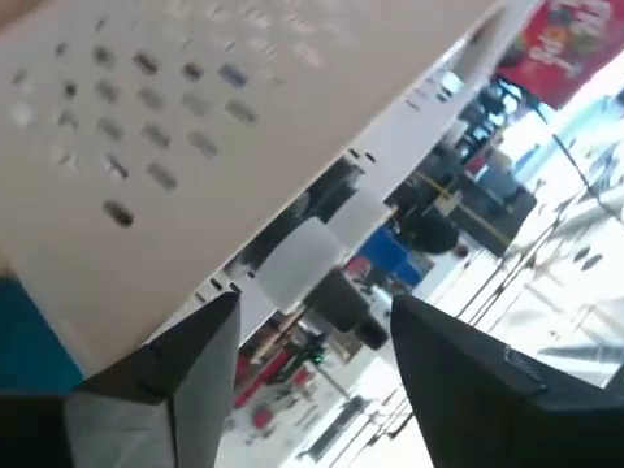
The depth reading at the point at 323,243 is thirteen centimetres.
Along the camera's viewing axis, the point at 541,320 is two hundred eighty-seven centimetres out.
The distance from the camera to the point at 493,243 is two hundred seventy-six centimetres.
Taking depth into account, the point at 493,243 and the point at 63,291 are two hundred ninety-two centimetres apart.
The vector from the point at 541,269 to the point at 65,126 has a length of three hundred twenty-four centimetres.
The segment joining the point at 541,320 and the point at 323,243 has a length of three hundred nineteen centimetres.
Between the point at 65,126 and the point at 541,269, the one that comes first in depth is the point at 65,126.
